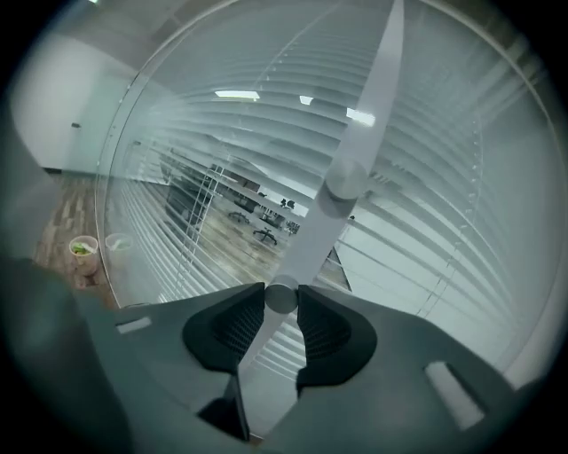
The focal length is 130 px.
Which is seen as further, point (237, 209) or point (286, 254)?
point (237, 209)

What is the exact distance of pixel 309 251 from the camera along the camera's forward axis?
0.113 metres

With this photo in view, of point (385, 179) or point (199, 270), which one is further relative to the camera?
point (199, 270)

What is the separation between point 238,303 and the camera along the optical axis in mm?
66

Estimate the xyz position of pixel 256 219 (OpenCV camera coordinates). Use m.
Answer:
(-0.033, -0.005, 0.154)

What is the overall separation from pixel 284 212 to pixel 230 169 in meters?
0.099

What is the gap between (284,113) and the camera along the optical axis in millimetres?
134

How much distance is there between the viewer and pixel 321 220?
108 mm

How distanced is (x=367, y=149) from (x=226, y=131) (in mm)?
183

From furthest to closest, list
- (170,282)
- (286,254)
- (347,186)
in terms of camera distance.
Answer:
(170,282) → (286,254) → (347,186)

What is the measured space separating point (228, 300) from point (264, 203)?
4.24 inches

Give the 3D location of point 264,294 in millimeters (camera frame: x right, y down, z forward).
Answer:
(-17, 59, 102)

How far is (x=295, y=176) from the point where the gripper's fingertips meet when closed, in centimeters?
10.7

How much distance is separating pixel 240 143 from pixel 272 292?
18.0cm

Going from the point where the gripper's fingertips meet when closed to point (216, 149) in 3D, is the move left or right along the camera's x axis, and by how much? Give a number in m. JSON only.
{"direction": "left", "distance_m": 0.094}

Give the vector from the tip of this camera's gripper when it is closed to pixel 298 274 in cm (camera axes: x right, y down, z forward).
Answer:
(2.0, -0.7, 0.9)

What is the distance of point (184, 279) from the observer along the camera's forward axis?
0.724 feet

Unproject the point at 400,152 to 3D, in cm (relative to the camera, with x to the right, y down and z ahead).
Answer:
(11.4, -7.0, 9.8)

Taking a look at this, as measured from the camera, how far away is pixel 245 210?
160mm

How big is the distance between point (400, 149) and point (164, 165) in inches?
15.46

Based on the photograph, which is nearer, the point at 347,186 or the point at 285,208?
the point at 347,186

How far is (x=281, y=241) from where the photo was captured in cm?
13.8

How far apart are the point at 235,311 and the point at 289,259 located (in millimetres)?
65

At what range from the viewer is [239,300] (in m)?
0.069

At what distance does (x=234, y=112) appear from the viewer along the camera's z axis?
15.6 centimetres

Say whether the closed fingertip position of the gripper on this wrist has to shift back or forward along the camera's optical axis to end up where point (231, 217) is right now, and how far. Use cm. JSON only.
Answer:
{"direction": "forward", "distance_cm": 6.2}

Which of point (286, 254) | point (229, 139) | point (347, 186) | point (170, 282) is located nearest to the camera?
point (347, 186)
